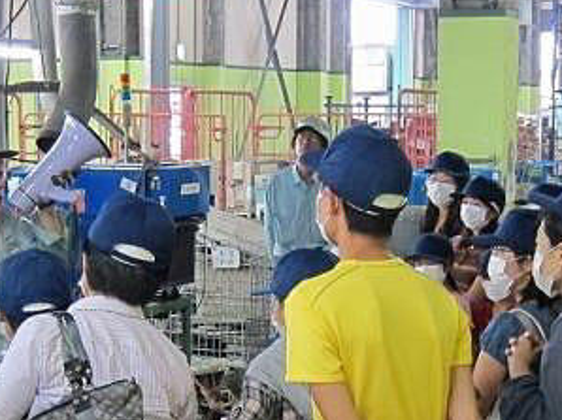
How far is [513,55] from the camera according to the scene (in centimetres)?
1078

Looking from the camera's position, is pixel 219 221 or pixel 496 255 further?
pixel 219 221

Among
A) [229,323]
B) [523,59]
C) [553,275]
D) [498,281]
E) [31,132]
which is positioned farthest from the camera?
[523,59]

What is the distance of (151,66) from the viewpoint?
2129 cm

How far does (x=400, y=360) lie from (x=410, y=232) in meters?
4.85

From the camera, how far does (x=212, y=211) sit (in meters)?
7.32

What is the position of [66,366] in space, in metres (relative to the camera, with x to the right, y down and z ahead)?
(-0.43, 0.31, 2.85)

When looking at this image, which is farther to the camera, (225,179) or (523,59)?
(523,59)

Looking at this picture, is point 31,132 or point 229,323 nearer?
point 229,323

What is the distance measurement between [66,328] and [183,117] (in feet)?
56.3

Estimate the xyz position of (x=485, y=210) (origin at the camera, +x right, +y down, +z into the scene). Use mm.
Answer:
(970, 0, 6726)

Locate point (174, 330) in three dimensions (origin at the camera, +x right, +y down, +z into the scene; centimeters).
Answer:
(-42, 48, 563)

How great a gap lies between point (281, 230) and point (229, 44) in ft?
58.5

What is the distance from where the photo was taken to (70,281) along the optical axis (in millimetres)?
3451

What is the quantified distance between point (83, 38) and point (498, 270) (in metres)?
3.09

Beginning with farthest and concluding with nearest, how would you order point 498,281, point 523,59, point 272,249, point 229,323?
point 523,59 > point 272,249 > point 229,323 > point 498,281

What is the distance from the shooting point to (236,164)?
64.0ft

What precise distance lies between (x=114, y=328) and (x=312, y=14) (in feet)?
80.6

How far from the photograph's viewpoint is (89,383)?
2.86 metres

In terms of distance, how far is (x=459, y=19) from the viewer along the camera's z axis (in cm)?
1065

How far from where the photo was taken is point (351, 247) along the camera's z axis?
2898mm

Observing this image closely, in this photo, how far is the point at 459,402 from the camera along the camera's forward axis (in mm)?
2935

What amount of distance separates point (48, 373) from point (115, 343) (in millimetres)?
156
